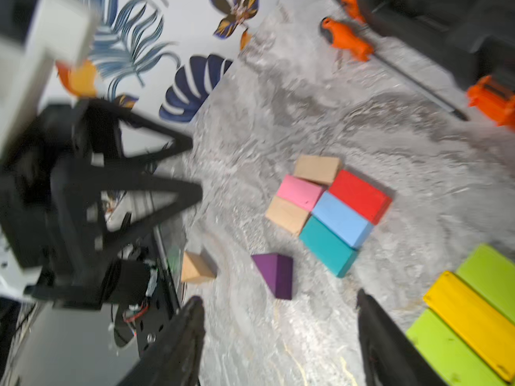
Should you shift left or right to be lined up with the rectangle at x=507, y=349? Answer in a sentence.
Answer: Relative to the gripper, the rectangle at x=507, y=349 is on the right.
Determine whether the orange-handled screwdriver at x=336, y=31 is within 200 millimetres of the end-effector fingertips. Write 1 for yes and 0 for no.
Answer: 0
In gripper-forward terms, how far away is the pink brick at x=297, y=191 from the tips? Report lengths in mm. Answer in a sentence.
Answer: For the fingertips to be even with the pink brick at x=297, y=191, the arm must advance 205 millimetres.
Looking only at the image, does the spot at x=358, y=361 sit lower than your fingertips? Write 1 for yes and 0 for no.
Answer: 1.
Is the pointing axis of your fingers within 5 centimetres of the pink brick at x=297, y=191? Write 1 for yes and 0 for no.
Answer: 0
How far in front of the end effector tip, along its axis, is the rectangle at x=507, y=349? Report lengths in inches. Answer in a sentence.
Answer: Looking down the gripper's axis, the fingertips are behind the rectangle at x=507, y=349 by 1.4 inches.
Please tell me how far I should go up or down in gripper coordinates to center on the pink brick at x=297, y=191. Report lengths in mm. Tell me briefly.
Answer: Move 82 millimetres down.
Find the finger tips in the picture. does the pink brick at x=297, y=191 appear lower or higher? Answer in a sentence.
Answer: The pink brick at x=297, y=191 is higher in the picture.
